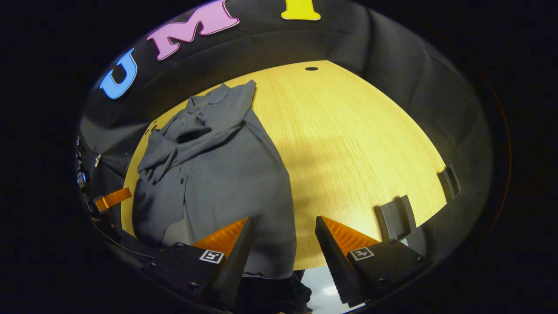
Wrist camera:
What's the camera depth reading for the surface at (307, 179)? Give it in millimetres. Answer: ~209 mm
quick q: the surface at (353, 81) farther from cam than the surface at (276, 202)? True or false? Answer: True
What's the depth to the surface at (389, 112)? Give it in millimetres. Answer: ~243 mm
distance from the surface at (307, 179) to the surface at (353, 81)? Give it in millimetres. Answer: ~402 mm
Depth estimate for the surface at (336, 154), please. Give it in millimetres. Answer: ~221 mm
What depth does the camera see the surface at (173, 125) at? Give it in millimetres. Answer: ~238 mm
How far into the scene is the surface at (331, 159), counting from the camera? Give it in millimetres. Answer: ~217 mm
